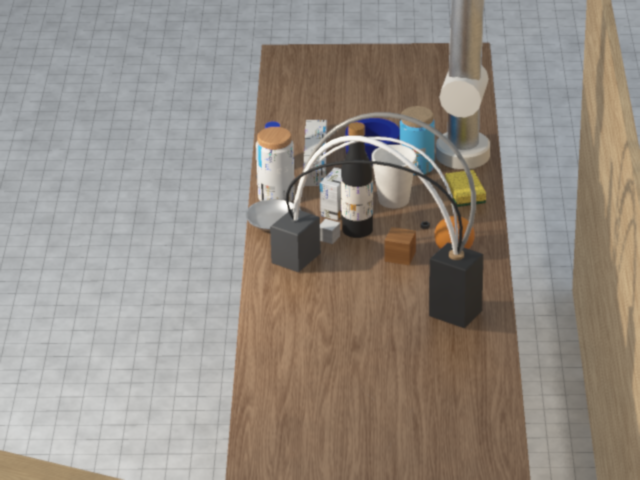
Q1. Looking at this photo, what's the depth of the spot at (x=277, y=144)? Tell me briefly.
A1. The depth of the spot at (x=277, y=144) is 439 cm.

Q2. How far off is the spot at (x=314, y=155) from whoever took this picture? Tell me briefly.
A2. The spot at (x=314, y=155) sits 418 cm from the camera.

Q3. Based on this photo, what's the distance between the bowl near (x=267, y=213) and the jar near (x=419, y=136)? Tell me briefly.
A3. Straight-line distance, the bowl near (x=267, y=213) to the jar near (x=419, y=136): 34 cm.

